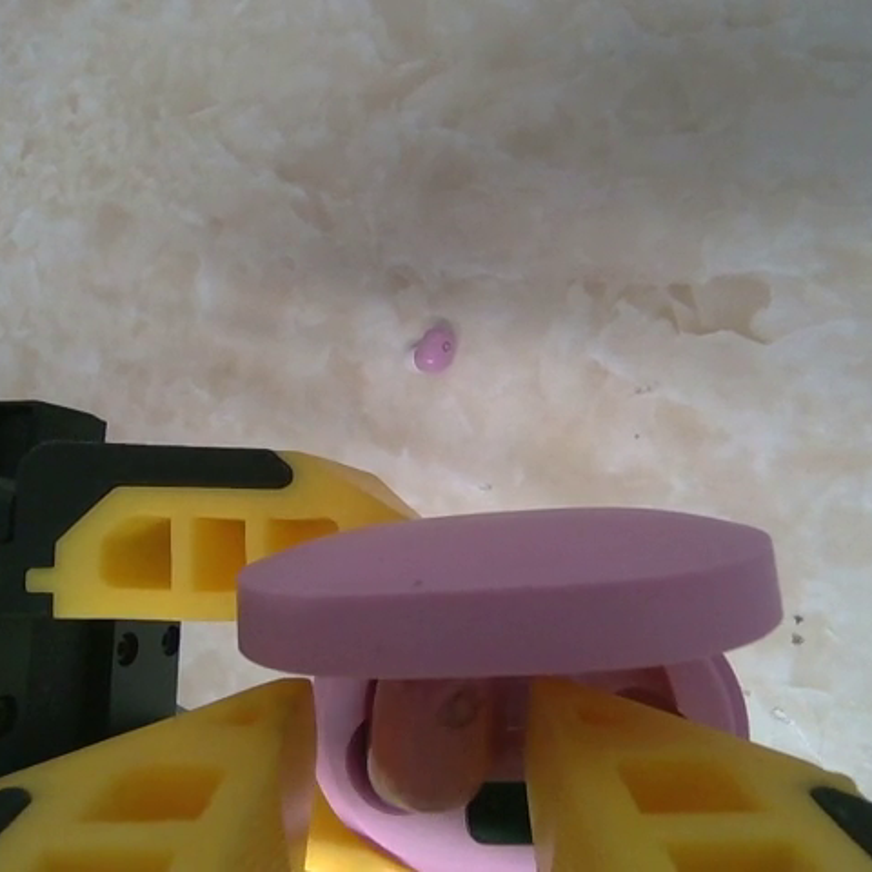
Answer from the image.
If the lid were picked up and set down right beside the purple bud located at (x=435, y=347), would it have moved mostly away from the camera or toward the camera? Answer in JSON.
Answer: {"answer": "away from the camera"}
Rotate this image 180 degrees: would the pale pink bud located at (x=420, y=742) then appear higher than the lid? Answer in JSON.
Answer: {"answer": "yes"}
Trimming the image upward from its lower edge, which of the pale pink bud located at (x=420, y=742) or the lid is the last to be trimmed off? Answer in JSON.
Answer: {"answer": "the lid"}
